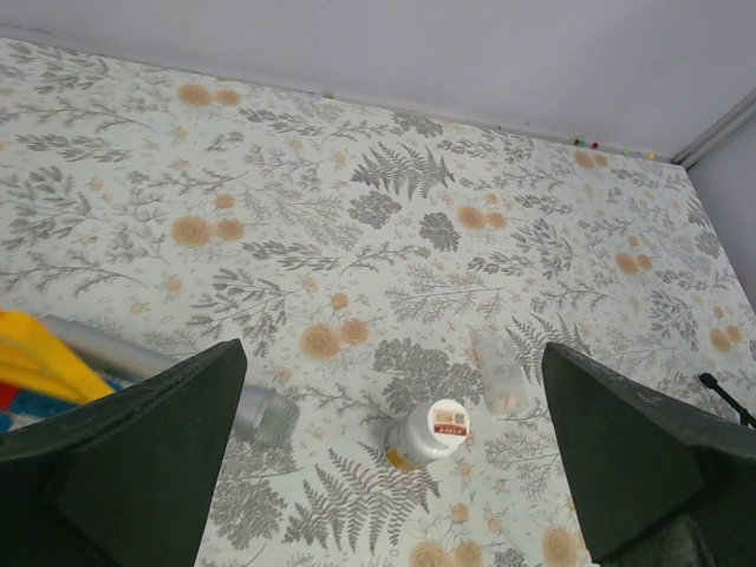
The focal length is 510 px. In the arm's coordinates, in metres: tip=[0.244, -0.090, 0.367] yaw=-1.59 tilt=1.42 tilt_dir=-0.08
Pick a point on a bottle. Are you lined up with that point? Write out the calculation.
Bottle: at (427, 436)
Where the gripper would land if lowered vertically: (253, 509)
Offset right in the picture ≈ 0.124 m
Offset up in the picture ≈ 0.050 m
Picture right, in the arm's axes = (cos(yaw), sin(yaw)) = (cos(-1.59), sin(-1.59)) = (-0.019, -1.000)
Picture up, in the arm's axes = (-sin(yaw), cos(yaw)) = (1.000, -0.019)
Move = offset right × picture right + offset up × picture up = 0.124 × (-0.019, -1.000) + 0.050 × (1.000, -0.019) = (0.048, -0.125) m
New position = tip + move = (0.244, -0.090) + (0.048, -0.125) = (0.292, -0.215) m
Distance to move = √(0.048² + (-0.125)²) = 0.134 m
Lined up (within 0.02 m)? 0.134 ≥ 0.02, so no
